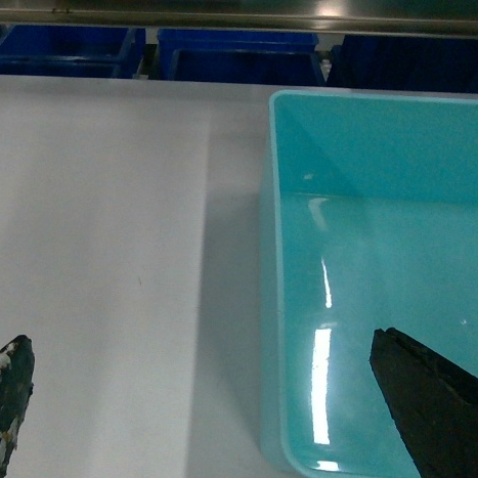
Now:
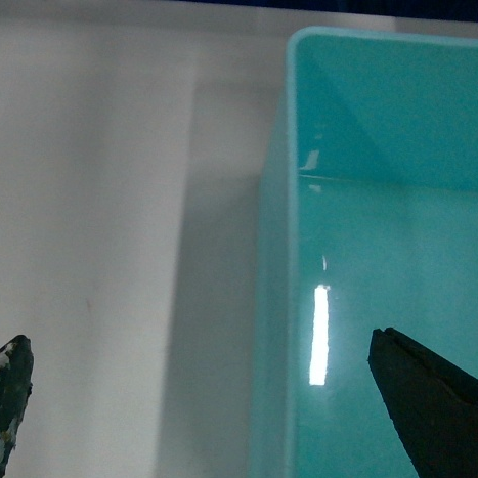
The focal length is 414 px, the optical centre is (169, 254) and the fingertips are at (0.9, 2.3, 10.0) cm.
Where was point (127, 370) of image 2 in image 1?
[170, 322]
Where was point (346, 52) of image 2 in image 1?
[311, 106]
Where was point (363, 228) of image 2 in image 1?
[334, 228]
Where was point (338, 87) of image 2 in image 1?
[308, 130]
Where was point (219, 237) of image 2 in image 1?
[231, 235]
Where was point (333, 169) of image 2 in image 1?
[309, 187]
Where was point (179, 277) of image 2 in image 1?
[204, 261]
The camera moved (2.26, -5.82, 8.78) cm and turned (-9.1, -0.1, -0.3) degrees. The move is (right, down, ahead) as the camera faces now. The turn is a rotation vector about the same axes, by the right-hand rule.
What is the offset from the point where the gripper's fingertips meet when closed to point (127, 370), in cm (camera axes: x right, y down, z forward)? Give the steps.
Match in image 1: (170, 322)
Lens distortion: small
With the camera's turn undone = (170, 322) rotated by (9.1, 0.1, 0.3) degrees = (171, 256)
Parallax in y = 256 − 370 = -114 px
Pixels from centre = 256 − 254 = 2 px
Depth = (focal length × move down − pixels from centre × move ahead) ÷ parallax = (414 × (-5.82) − 2 × 8.78) ÷ (-114) = (-2409.48 − 17.56) ÷ (-114) = -2427.04 ÷ (-114) = 21.3 cm
Right of the camera = (x − centre x) × depth ÷ focal length = (127 − 169) × 21.3 ÷ 414 = -2.2 cm
Down from the camera = (y − centre y) × depth ÷ focal length = (370 − 254) × 21.3 ÷ 414 = 6.0 cm
From the fingertips = (right, down, depth) − fingertips = (-2.2, 6.0, 21.3) − (0.9, 2.3, 10.0) = (-3.1, 3.7, 11.3) cm
Would the fingertips close on that exact spot? no
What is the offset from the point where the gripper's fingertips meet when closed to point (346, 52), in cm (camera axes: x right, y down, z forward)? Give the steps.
Match in image 1: (311, 106)
Lens distortion: small
With the camera's turn undone = (311, 106) rotated by (9.1, 0.1, 0.3) degrees = (323, 27)
Parallax in y = 27 − 52 = -25 px
Pixels from centre = 27 − 254 = -227 px
Depth = (focal length × move down − pixels from centre × move ahead) ÷ parallax = (414 × (-5.82) − (-227) × 8.78) ÷ (-25) = (-2409.48 − (-1993.06)) ÷ (-25) = -416.42 ÷ (-25) = 16.7 cm
Right of the camera ≈ 7.3 cm
Down from the camera ≈ -8.3 cm
From the fingertips = (right, down, depth) − fingertips = (7.3, -8.3, 16.7) − (0.9, 2.3, 10.0) = (6.4, -10.6, 6.7) cm
Would the fingertips close on that exact spot? no
